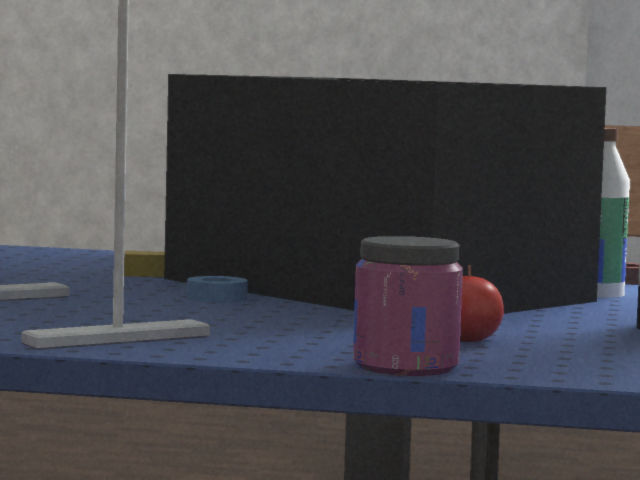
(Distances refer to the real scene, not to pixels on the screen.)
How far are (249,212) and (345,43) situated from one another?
13.152 feet

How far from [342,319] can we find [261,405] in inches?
11.25

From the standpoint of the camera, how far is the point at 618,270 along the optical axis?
5.927 ft

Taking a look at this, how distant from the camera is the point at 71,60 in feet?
16.861

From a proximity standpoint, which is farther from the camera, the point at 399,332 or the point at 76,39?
the point at 76,39

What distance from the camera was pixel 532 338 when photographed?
4.954ft

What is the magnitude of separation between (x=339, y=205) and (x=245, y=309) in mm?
136

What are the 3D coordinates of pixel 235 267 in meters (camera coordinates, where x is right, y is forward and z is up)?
(-0.087, 1.768, -0.028)

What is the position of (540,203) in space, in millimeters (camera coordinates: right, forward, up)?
(216, 1685, 36)

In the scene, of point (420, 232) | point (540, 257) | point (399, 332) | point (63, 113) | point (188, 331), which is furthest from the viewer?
point (63, 113)

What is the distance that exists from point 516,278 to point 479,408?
399mm

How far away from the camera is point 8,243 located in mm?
5081

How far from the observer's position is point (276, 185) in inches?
67.67

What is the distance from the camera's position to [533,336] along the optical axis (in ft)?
4.992

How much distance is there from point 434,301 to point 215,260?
528 millimetres

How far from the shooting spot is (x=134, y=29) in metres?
5.250

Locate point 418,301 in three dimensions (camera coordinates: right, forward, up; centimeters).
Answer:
(7.4, 129.6, -4.6)

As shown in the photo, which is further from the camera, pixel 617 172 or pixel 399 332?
pixel 617 172

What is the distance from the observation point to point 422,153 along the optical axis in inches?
62.18

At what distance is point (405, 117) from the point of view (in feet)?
5.223

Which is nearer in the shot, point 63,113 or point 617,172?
point 617,172

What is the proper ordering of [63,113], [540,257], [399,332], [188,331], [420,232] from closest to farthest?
1. [399,332]
2. [188,331]
3. [420,232]
4. [540,257]
5. [63,113]

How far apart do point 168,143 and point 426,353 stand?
2.016 feet
